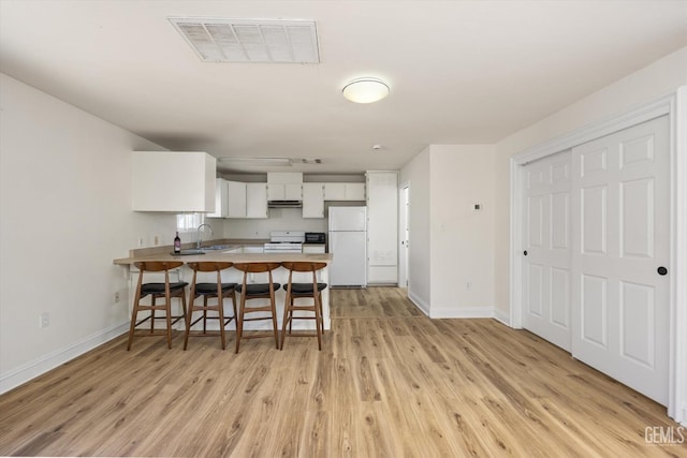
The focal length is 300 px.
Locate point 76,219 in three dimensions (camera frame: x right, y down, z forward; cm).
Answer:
(-251, -9, 282)

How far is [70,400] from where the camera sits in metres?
2.11

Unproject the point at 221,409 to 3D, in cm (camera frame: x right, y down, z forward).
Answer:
(-81, 120, 200)

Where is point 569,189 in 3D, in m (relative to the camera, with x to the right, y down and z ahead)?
(2.18, -0.38, 2.90)

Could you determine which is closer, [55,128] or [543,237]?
[55,128]

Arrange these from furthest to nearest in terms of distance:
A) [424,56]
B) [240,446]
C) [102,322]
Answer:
[102,322]
[424,56]
[240,446]

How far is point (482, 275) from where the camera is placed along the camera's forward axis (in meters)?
4.10

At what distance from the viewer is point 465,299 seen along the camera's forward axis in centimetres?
409

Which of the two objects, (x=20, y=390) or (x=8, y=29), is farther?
(x=20, y=390)

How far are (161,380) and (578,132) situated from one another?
4134mm

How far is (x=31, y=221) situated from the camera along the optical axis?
2408 millimetres

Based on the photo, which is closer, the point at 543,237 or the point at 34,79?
the point at 34,79

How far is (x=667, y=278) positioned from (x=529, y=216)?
157 cm

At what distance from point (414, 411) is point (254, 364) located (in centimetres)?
145

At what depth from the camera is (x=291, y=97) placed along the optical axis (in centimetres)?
260

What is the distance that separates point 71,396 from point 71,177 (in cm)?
187

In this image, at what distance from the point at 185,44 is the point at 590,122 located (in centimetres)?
319

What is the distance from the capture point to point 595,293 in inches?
101

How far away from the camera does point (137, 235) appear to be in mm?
3668

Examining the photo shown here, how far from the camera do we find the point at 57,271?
2617mm

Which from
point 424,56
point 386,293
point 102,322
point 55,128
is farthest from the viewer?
point 386,293

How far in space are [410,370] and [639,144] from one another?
2.45 m

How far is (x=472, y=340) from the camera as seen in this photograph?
324cm
